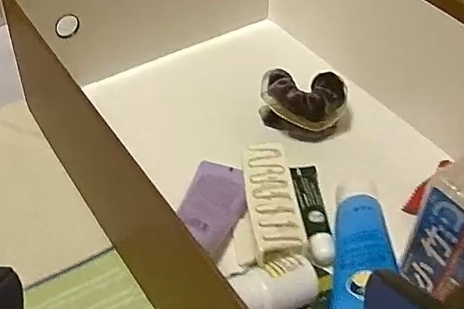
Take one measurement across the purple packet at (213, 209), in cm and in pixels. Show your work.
Physical size ≈ 3.8 cm
Edge pixels: (184, 195), (238, 221)
Size in the image = sqrt((238 - 184)^2 + (221 - 195)^2) = 60 px
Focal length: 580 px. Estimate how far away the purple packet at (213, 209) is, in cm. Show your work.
Distance from the camera = focal length * physical size / size in the image = 580 * 3.8 / 60 = 36.7 cm
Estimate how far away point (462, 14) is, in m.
0.353
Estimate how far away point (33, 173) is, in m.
0.413
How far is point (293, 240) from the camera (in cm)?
30.1
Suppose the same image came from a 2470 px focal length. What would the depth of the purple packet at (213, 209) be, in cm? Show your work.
Distance from the camera = focal length * physical size / size in the image = 2470 * 3.8 / 60 = 156.4 cm
